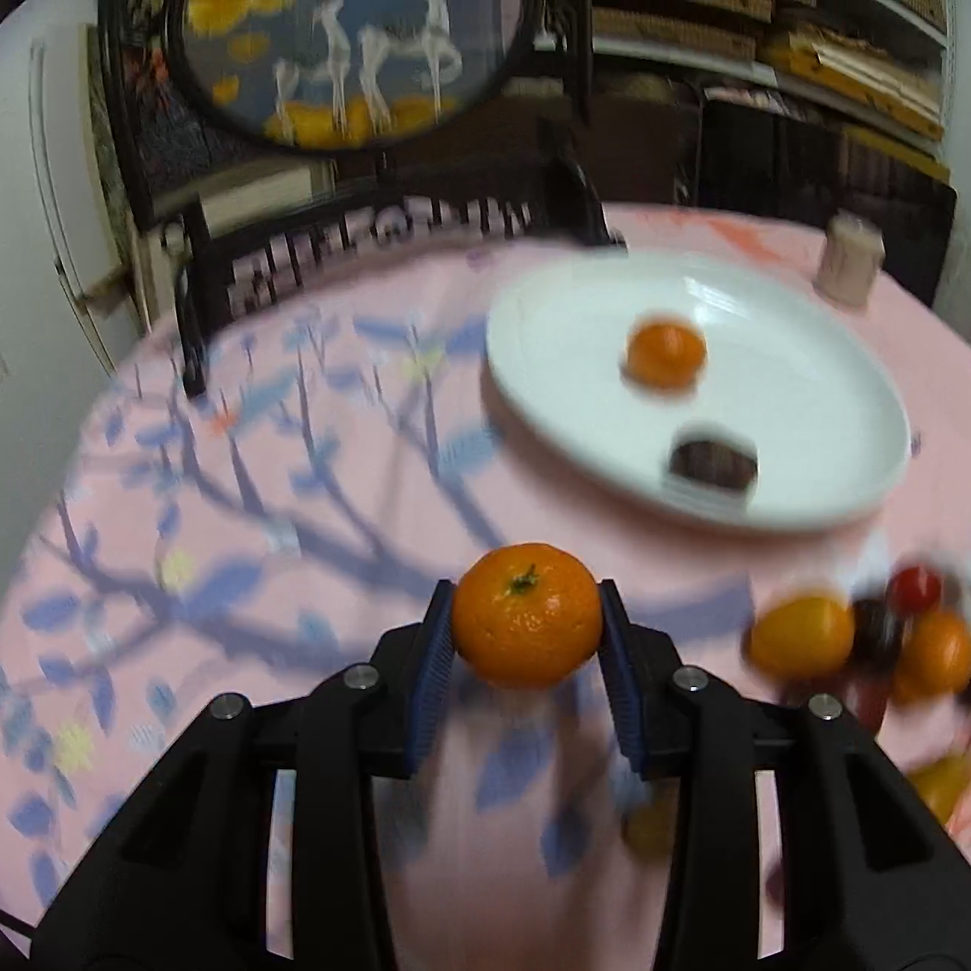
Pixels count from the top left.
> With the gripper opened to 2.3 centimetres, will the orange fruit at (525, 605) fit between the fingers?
nope
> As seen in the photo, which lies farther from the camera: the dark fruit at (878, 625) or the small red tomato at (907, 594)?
the small red tomato
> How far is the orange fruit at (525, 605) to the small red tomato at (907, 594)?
about 17.7 centimetres
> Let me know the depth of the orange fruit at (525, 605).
about 10.1 centimetres
